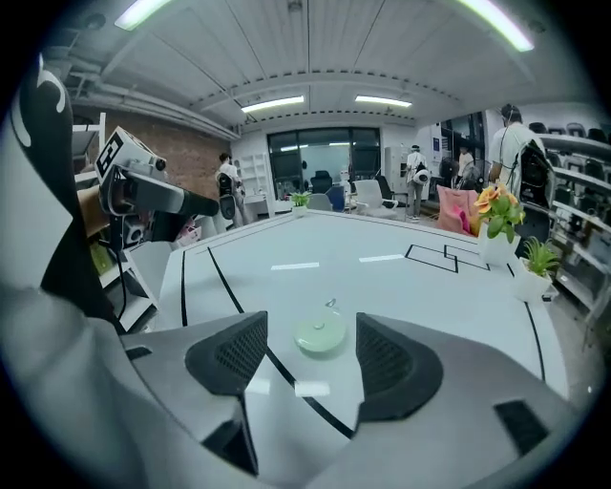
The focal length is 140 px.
(1) Between the surface at (376,202) and the surface at (359,137), how far is it?
Solution: ~3.10 metres
(2) Depth comparison between the surface at (359,137) and the surface at (376,202): which is farther?
Solution: the surface at (359,137)
(3) Depth-wise, the surface at (369,229) or the surface at (351,122): which comes first?
Solution: the surface at (369,229)
(4) distance from camera to the surface at (211,189)?
Solution: ~3.00 metres
(5) depth from camera for the surface at (285,224)
Solution: ~0.50 metres
